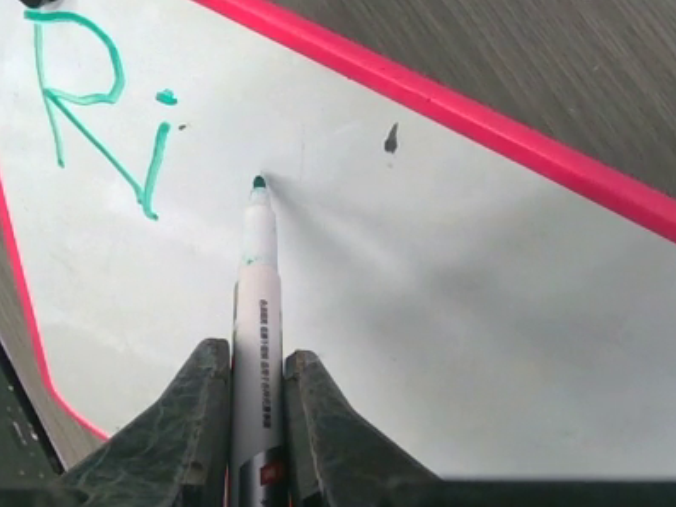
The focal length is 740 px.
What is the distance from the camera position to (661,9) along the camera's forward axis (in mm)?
381

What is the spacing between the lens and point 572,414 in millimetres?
187

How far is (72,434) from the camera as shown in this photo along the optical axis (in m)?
0.42

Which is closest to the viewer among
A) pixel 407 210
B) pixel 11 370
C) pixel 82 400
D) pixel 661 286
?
pixel 661 286

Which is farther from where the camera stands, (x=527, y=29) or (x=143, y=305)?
(x=527, y=29)

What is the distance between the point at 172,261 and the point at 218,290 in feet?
0.06

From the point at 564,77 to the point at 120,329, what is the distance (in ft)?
0.83

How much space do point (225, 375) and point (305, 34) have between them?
73 millimetres

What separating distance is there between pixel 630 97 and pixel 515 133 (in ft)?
0.88

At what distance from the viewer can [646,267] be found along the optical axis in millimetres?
149

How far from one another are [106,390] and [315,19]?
0.23 metres

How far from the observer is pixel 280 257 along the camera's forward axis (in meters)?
0.20

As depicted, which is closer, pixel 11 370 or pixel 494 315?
pixel 494 315

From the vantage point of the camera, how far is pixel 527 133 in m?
0.14

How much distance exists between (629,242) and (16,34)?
0.17 m

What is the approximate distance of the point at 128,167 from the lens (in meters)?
0.22

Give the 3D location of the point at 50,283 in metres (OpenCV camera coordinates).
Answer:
(-0.121, 0.012, 0.300)

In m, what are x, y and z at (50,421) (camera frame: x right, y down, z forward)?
(-0.171, 0.100, 0.422)

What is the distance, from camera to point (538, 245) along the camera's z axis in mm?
159

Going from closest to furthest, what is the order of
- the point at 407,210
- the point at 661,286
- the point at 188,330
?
the point at 661,286
the point at 407,210
the point at 188,330

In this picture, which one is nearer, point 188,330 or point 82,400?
point 188,330

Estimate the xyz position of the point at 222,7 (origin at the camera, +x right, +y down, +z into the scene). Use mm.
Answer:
(-25, -53, 159)

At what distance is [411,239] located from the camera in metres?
0.18
